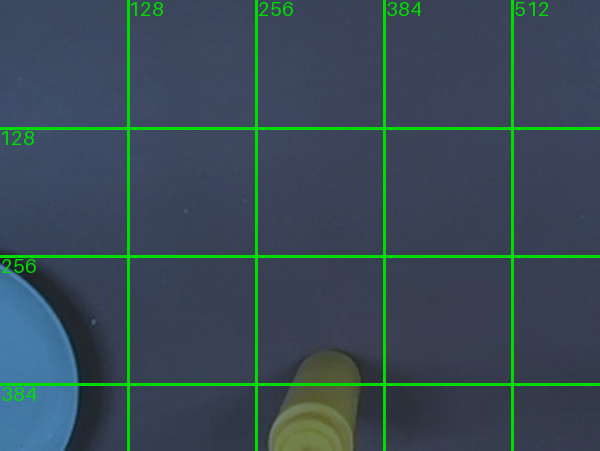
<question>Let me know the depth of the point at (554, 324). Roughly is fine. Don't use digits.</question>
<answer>twenty-two inches</answer>
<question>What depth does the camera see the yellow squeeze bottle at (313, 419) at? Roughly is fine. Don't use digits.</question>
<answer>seventeen inches</answer>
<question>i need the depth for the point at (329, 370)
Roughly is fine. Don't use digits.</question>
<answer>twenty-one inches</answer>
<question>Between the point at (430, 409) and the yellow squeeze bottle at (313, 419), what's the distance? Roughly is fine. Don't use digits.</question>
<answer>six inches</answer>
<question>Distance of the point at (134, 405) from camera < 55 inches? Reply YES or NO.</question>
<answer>YES</answer>
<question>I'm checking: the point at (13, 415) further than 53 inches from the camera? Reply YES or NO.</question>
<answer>NO</answer>
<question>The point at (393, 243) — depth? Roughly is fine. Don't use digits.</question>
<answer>twenty-two inches</answer>
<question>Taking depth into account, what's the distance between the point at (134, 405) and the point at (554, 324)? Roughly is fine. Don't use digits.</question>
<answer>twelve inches</answer>
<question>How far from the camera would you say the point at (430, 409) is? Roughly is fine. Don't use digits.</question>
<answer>twenty-three inches</answer>
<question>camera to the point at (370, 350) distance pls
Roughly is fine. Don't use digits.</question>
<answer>twenty-three inches</answer>
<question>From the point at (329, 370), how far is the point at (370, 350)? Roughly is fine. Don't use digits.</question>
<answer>two inches</answer>
